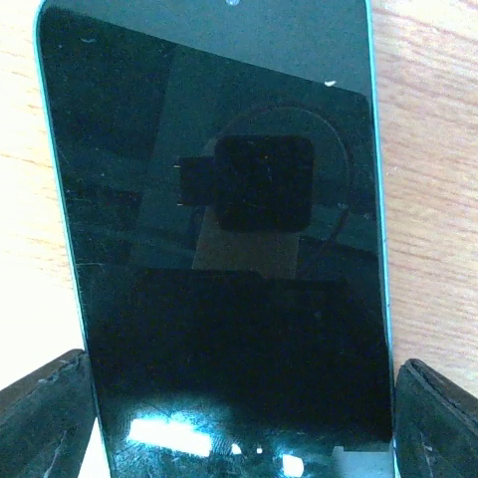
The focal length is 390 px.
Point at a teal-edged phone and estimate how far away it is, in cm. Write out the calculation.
Location: (231, 249)
Edges: (69, 247), (384, 228)
Size in pixels = √((384 - 69)² + (247 - 228)²) = 316 px
True size ≈ 7.4 cm
Depth = focal length × true size / size in pixels = 390 × 7.4 / 316 = 9.1 cm
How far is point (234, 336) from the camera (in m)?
0.094
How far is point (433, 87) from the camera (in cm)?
9.1
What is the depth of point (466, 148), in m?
0.093
